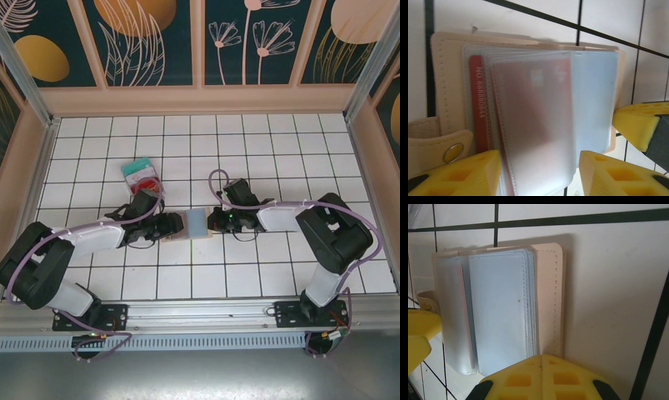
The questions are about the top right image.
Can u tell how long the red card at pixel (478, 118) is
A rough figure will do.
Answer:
5 centimetres
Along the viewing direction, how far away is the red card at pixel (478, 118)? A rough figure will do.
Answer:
8 centimetres
